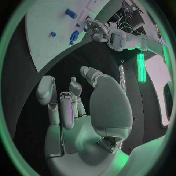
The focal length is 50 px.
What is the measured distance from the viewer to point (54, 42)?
0.469 feet

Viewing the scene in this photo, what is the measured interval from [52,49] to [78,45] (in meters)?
0.339

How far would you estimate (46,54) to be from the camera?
149 millimetres

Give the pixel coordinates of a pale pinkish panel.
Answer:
(156, 84)

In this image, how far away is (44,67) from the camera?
205mm

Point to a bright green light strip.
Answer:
(141,67)

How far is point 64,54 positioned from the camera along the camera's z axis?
31.7cm

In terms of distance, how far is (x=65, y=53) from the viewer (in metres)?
0.324

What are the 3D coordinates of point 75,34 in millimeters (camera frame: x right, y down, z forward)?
(-58, -232, 202)

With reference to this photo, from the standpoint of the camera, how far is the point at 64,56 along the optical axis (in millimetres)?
339

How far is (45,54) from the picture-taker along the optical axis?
0.463 ft

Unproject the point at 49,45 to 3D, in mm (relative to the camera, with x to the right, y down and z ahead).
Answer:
(-138, -130, 130)

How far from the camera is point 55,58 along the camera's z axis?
25.9cm

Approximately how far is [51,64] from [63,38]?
0.151 meters
